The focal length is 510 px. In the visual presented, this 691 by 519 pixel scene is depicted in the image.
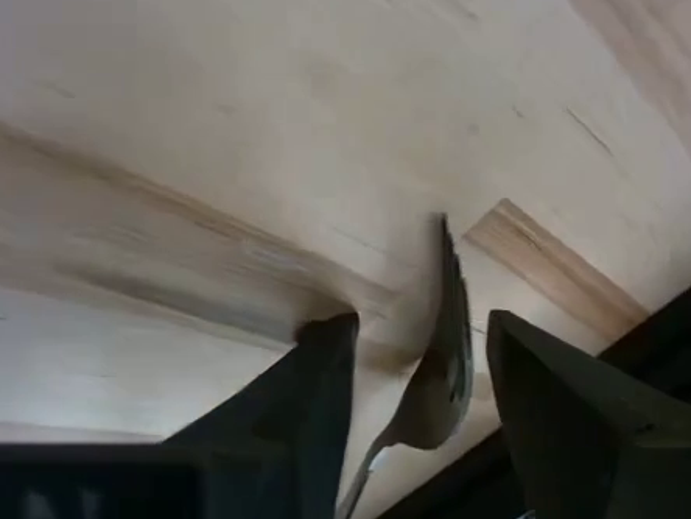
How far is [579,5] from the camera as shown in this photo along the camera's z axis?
63 millimetres

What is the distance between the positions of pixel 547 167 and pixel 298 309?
48mm

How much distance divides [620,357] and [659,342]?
0.012 metres

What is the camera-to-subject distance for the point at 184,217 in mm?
69

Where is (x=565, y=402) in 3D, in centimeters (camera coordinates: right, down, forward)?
(3.3, 2.1, 7.2)

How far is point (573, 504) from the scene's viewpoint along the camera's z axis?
0.232ft

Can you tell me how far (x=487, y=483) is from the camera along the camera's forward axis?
16.0 cm

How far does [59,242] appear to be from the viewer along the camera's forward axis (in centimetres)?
6.7

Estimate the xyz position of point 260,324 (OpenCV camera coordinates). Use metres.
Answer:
(-0.014, 0.011, 0.089)

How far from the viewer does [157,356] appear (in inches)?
3.42

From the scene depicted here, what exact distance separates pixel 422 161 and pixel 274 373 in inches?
1.50

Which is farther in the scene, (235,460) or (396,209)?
(396,209)

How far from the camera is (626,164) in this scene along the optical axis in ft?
0.282

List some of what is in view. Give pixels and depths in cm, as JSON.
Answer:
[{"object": "silver fork", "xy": [434, 371], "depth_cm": 10.8}]

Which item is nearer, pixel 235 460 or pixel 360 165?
pixel 235 460

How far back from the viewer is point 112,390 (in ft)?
0.294

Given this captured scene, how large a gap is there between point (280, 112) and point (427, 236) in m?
0.033

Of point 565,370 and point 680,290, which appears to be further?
point 680,290
